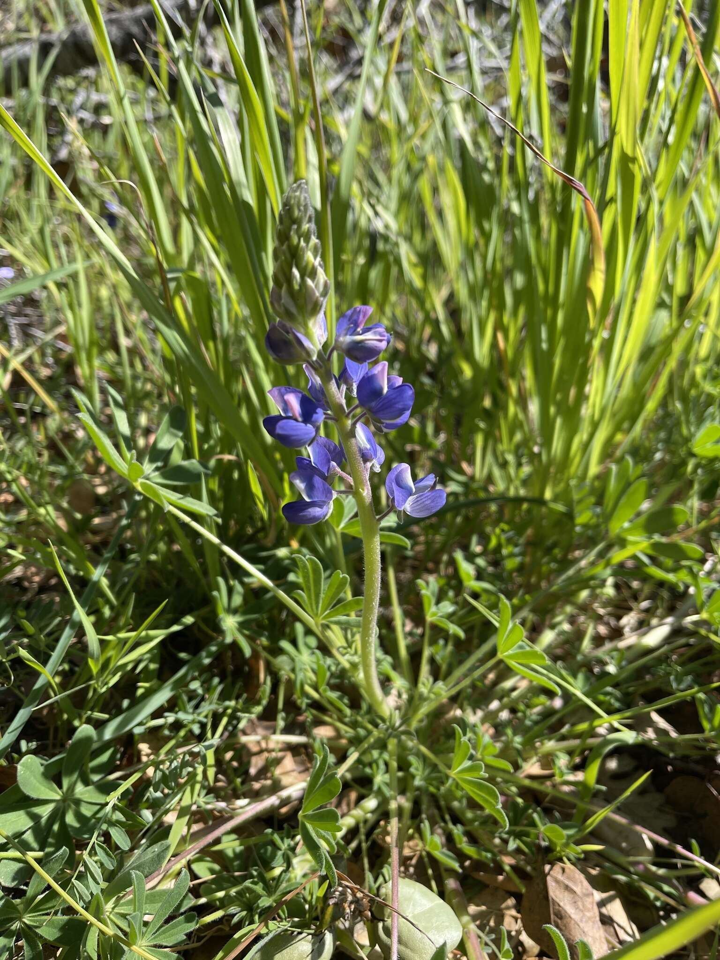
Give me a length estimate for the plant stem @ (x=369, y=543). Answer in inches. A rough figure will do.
5 in
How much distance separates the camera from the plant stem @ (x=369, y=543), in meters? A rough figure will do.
0.27 m
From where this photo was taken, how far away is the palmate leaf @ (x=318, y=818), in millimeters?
263 mm
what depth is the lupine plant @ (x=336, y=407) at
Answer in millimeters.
246 mm
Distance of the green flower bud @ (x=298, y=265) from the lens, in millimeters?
238 mm
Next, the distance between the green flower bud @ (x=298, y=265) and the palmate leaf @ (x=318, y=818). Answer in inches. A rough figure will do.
7 in
